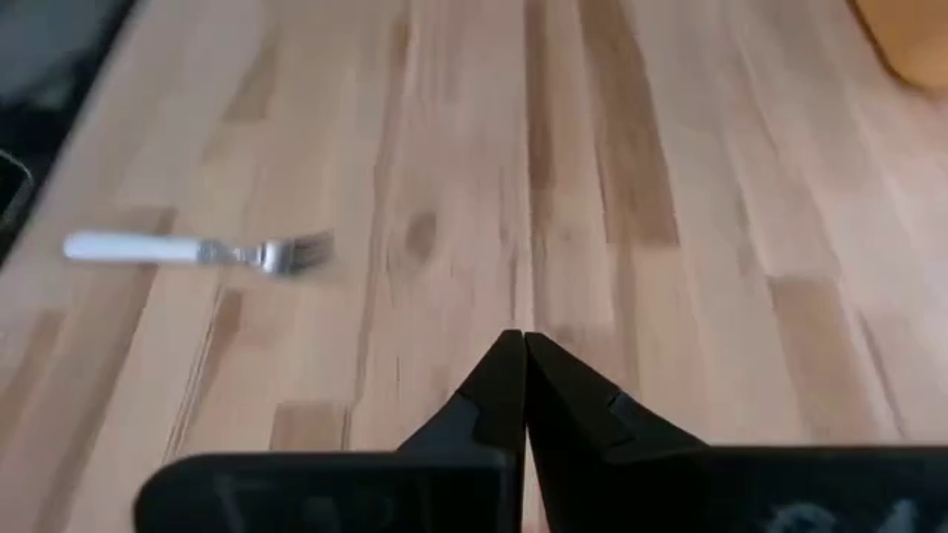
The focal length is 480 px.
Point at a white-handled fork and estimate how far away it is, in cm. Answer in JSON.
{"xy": [194, 250], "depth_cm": 28.3}
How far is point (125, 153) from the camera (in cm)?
32.4
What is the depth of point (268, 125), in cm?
33.2
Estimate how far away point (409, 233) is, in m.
0.29
